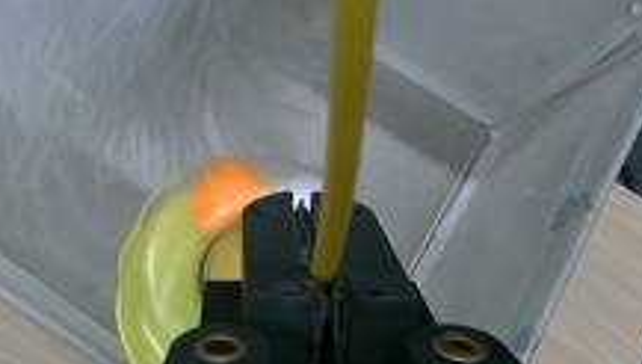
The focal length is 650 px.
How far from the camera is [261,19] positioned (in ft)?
1.54

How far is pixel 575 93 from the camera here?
371 mm

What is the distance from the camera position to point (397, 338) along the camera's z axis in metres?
0.08

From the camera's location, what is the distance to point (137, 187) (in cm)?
42.6

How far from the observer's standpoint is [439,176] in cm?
46.1

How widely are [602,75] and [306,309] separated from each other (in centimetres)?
31.0

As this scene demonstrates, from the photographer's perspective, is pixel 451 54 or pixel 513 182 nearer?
pixel 513 182

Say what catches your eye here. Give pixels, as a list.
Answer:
- orange ball (226, 196)
- thin yellow rod (356, 42)

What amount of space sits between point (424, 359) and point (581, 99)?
313mm

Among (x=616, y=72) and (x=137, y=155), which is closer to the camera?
(x=616, y=72)

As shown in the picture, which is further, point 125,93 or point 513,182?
point 125,93

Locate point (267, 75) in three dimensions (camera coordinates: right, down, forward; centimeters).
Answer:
(-3.9, -7.6, 46.0)

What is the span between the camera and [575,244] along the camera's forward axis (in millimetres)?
258

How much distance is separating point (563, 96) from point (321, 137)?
0.15 m

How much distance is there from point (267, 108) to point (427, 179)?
12.2 cm

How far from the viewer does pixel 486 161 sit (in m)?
0.47

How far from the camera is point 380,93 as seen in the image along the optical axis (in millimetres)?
468

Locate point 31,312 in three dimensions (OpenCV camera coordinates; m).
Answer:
(-0.105, 0.047, 0.220)
